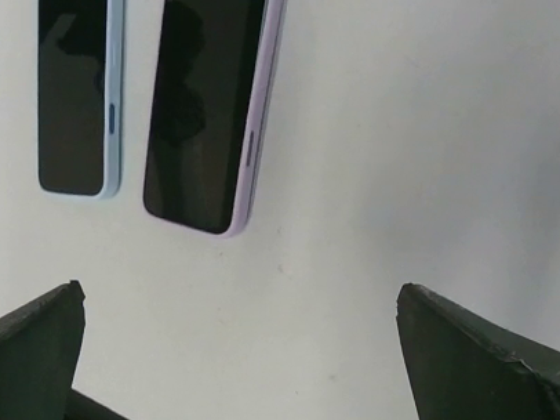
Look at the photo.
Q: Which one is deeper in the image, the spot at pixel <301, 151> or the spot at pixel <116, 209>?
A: The spot at pixel <116, 209>
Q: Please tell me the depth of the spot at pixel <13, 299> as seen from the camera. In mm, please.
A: ~419 mm
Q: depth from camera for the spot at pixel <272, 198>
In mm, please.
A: ~299 mm
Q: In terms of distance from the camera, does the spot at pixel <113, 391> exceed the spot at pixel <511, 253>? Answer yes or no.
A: Yes
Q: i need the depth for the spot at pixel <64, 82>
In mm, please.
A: ~360 mm
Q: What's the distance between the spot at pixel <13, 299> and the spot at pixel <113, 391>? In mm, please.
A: ~125 mm
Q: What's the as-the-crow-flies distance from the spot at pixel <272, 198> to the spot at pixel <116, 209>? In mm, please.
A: ~121 mm
